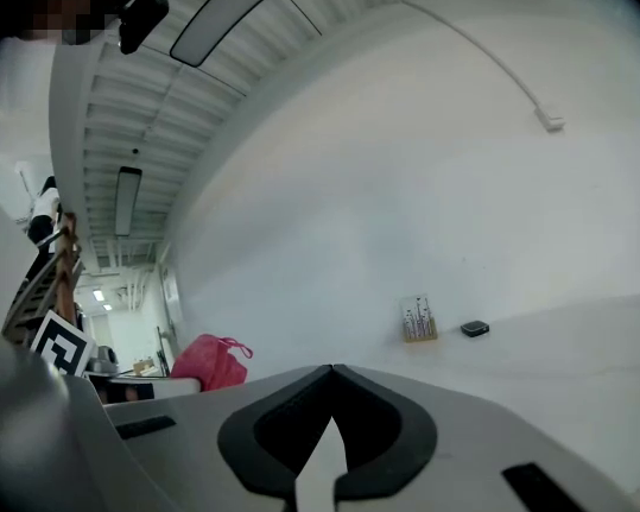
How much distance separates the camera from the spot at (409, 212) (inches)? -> 21.1 in
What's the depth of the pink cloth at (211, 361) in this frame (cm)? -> 18.7 cm
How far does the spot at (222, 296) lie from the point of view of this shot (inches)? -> 45.2 in
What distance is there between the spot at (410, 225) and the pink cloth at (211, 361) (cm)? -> 59.7 cm
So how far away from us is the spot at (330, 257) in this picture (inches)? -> 27.1 in
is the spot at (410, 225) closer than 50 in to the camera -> yes
